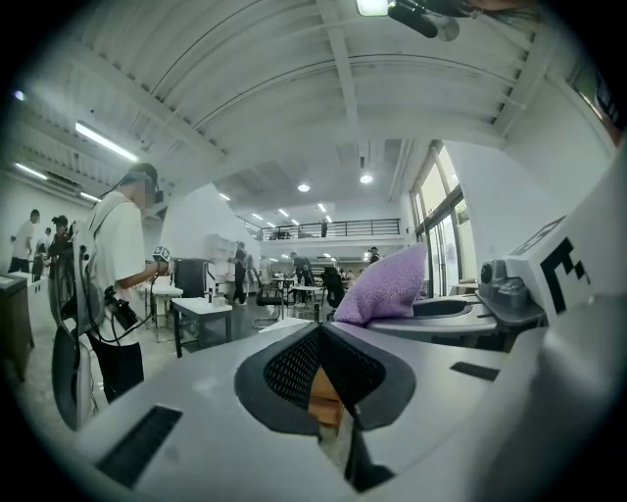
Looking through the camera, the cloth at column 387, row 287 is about 11.5 cm away.
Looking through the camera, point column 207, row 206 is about 354.6 cm away.
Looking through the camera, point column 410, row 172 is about 426.6 cm away.
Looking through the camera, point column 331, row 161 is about 463.6 cm away.
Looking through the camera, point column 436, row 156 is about 293.4 cm away.
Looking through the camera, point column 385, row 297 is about 11.3 cm away.
